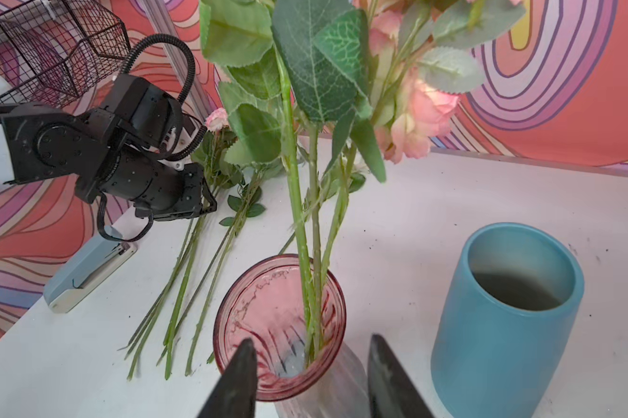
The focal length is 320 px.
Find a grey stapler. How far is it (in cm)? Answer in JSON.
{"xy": [101, 254], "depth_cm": 57.1}
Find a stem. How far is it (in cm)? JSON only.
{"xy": [313, 315], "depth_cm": 23.2}
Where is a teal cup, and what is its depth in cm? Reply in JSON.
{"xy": [512, 272], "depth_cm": 26.1}
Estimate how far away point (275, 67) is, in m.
0.179
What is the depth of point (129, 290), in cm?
55.6
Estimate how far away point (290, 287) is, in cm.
27.8
